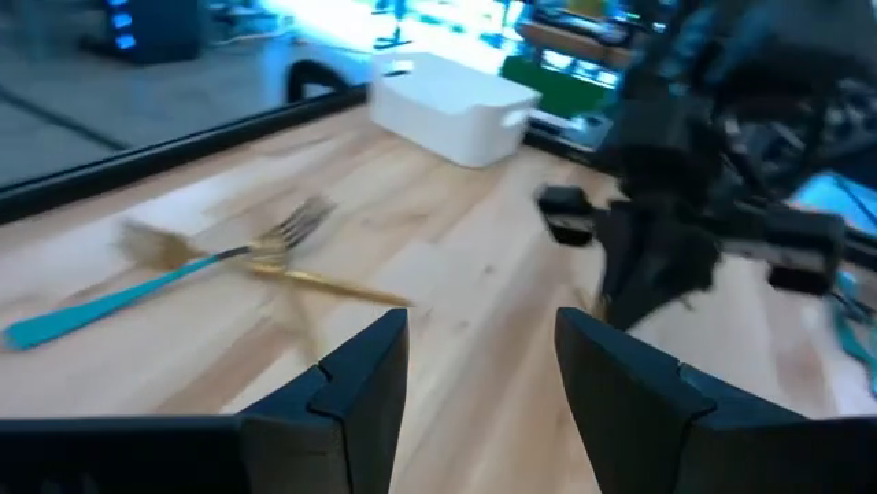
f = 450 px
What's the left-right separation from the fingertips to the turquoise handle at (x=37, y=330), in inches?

Close to 9.4 inches to the left.

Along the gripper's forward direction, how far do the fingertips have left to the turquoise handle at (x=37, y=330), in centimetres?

12.1 centimetres or so.

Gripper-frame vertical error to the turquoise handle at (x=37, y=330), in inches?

Move the gripper 2.8 inches down.

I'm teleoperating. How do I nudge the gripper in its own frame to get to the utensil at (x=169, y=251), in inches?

The gripper should go 7.9 inches to the left, 1.9 inches down and 7.5 inches forward.

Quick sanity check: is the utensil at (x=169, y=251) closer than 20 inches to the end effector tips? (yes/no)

yes

